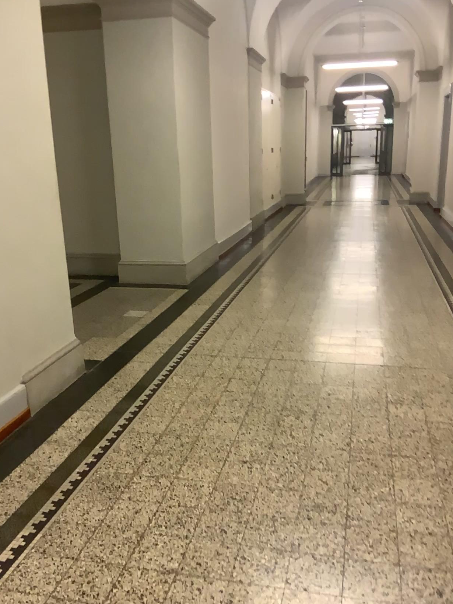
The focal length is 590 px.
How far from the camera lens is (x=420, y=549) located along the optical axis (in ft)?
7.34

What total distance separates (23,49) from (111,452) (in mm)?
2294

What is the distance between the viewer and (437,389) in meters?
3.64

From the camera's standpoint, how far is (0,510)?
8.34ft

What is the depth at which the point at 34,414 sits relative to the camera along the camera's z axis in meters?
3.44

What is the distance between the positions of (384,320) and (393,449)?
2166 millimetres

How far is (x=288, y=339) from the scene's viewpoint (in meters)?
4.53

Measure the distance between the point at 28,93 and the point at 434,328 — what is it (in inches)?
136

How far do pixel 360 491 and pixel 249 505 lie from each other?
501mm

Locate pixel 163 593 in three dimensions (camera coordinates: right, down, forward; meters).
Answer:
(-0.22, 1.02, 2.05)

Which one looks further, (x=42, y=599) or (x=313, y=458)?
(x=313, y=458)

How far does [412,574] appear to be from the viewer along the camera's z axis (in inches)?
83.1

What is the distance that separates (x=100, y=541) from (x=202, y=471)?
63 centimetres

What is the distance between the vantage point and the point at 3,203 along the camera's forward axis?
10.5 ft

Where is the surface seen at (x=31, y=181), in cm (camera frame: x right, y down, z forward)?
(-115, -71, 347)

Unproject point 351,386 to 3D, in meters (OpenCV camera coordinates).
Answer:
(0.80, 0.54, 3.72)

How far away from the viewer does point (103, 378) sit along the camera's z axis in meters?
3.95

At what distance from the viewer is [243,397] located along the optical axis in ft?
11.8

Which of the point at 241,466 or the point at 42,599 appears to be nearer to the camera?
the point at 42,599

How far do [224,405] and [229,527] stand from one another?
3.75 ft
